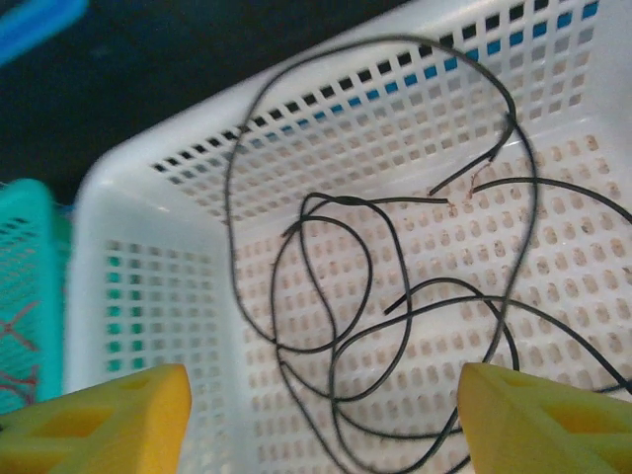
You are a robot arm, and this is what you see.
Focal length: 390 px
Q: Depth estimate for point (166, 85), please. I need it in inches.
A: 11.1in
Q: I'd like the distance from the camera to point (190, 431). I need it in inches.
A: 9.3in
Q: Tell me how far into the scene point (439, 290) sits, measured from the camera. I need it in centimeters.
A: 23.7cm
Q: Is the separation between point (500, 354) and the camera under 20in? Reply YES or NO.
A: YES
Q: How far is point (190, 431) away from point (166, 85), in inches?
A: 9.4in
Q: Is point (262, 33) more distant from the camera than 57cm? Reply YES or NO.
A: NO
